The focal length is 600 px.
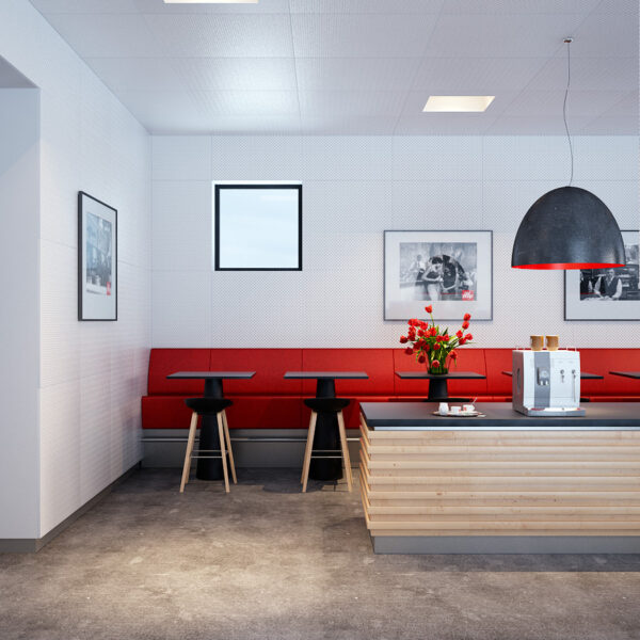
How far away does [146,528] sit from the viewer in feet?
13.6

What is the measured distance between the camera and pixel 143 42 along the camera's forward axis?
164 inches

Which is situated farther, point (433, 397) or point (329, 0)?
point (433, 397)

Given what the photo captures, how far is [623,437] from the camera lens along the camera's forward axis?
3.53 metres

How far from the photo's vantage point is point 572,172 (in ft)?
19.2

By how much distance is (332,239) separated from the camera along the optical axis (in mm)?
6379

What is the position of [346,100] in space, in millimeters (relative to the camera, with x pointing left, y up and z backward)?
(-228, 1911, -5258)

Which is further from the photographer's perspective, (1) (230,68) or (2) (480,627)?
(1) (230,68)

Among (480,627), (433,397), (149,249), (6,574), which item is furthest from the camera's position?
(149,249)

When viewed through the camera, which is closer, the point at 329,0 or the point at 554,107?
the point at 329,0

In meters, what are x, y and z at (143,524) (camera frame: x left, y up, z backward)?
(1.24, -1.44, -4.24)

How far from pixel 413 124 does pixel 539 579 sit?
4.28 metres

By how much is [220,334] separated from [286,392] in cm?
93

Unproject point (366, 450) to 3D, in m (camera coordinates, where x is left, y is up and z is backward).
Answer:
(-0.28, -0.79, -3.67)

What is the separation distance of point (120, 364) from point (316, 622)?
10.6ft

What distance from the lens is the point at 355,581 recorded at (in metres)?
3.24

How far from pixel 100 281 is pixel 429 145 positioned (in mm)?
3644

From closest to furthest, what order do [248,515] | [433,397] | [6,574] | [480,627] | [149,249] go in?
[480,627]
[6,574]
[248,515]
[433,397]
[149,249]

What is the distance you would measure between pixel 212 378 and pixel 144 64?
2.54 metres

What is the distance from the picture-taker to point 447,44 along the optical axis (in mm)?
4168

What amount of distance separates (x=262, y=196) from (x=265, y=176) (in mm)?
228

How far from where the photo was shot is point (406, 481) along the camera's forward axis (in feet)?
11.5

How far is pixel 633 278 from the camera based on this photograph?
20.8 feet
